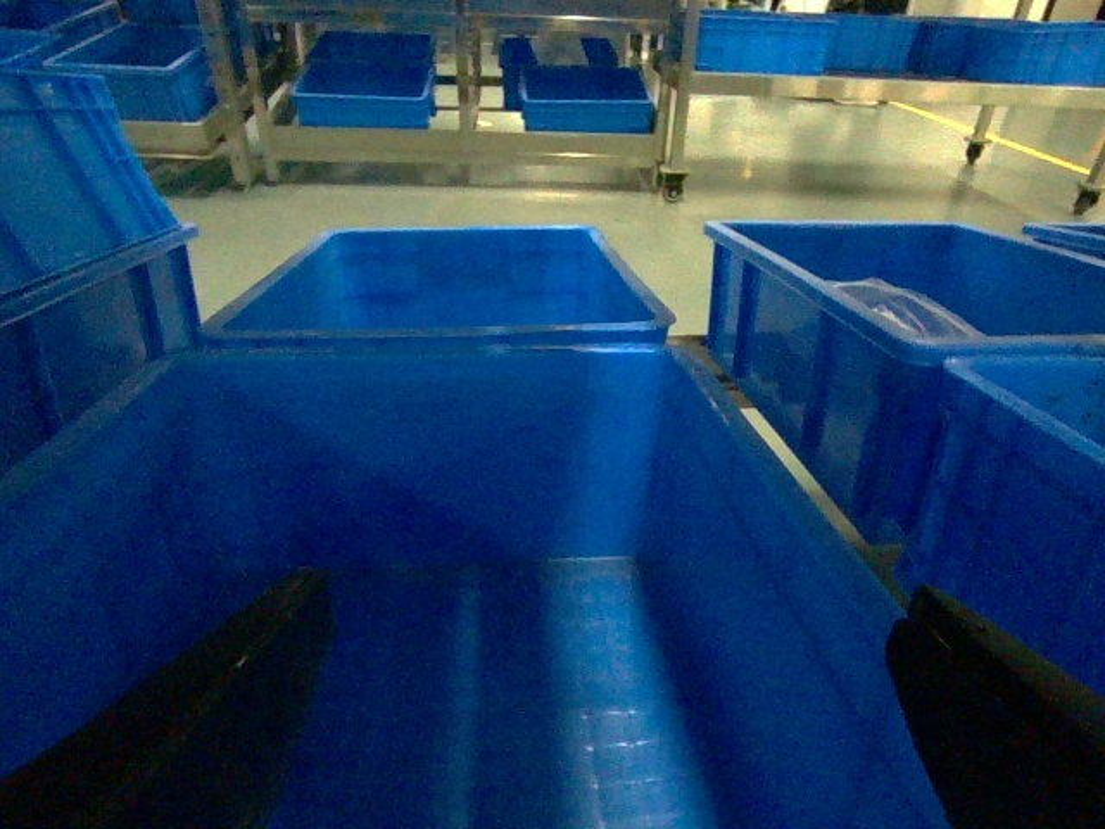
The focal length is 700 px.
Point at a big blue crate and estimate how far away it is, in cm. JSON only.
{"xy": [423, 310], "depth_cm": 87.2}
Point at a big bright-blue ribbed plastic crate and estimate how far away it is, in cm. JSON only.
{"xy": [1010, 531], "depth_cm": 38.2}
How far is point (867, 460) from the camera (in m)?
0.522
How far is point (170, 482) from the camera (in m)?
0.401
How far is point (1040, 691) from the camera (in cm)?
7.5
